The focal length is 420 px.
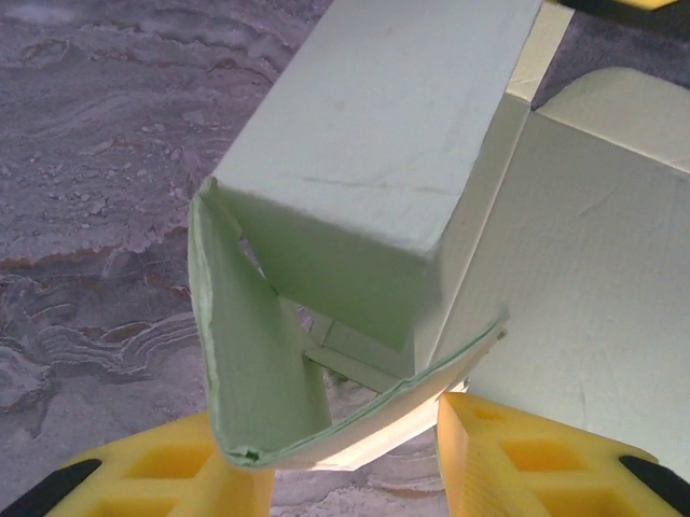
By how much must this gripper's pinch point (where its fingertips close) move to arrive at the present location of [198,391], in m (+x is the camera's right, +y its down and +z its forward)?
(-0.055, 0.012, 0.057)

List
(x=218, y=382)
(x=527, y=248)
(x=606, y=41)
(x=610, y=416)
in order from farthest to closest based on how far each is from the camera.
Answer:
(x=606, y=41) > (x=527, y=248) > (x=610, y=416) > (x=218, y=382)

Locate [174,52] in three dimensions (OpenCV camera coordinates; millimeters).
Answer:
(-86, -101, 205)

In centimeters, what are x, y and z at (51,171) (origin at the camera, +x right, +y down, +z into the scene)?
(-12.7, -3.7, 17.8)

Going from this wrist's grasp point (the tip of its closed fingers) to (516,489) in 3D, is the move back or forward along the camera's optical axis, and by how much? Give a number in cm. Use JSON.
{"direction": "back", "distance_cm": 3.8}

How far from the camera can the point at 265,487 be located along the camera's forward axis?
0.083 meters

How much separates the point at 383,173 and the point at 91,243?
0.144 metres

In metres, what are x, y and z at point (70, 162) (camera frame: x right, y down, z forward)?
(-0.120, -0.042, 0.180)

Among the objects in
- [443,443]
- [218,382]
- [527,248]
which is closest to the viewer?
[218,382]

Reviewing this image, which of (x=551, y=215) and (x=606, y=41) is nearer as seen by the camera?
(x=551, y=215)

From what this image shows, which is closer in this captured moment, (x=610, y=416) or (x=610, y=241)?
(x=610, y=416)

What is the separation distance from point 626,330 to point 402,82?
5.66 inches

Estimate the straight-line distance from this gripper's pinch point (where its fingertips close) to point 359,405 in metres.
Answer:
0.060

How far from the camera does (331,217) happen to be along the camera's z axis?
72 mm

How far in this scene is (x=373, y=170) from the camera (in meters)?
0.074

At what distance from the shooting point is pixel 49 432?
5.61 inches

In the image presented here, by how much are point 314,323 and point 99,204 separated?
4.06 inches

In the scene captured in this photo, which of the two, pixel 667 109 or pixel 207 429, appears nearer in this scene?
pixel 207 429

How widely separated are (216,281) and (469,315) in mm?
116

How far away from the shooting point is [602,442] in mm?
67

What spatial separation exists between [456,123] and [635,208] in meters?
0.153

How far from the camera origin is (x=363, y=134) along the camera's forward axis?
0.077 metres

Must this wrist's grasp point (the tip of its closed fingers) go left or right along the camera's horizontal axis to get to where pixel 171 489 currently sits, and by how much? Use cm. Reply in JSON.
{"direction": "left", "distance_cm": 2.6}

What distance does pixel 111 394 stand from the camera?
148 mm

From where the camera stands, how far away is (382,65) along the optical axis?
8.3 cm

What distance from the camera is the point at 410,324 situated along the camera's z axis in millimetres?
89

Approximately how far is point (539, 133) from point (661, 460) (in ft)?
0.463
